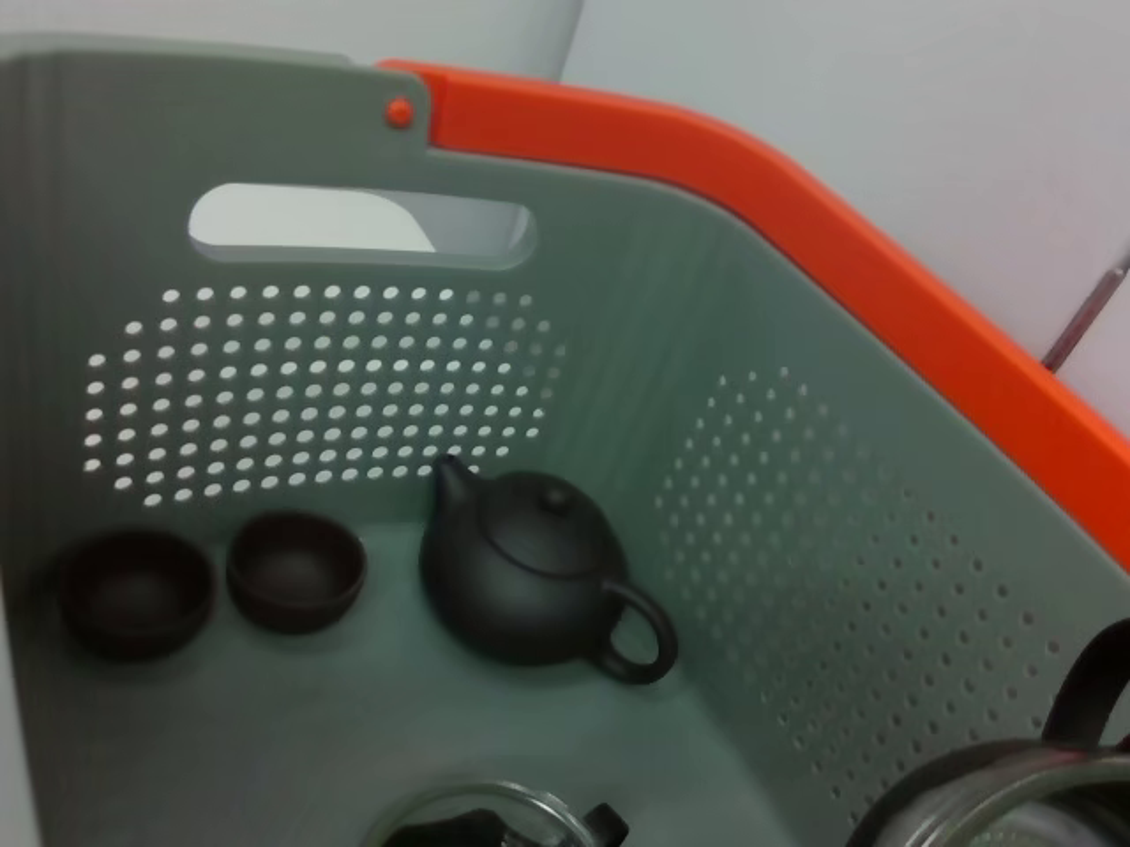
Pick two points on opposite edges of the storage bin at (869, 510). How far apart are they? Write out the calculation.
Real size: about 23.5 cm
Edge pixels: (565, 89), (565, 798)
Size in pixels = 798 - 89 = 709 px
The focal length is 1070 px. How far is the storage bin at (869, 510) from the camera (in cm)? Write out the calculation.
Depth = focal length * real size / size in pixels = 1070 * 23.5 / 709 = 35.5 cm
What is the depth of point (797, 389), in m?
0.362
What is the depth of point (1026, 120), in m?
0.392
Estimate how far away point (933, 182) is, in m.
0.430
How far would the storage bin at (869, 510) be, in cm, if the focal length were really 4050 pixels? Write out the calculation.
Depth = focal length * real size / size in pixels = 4050 * 23.5 / 709 = 134.2 cm
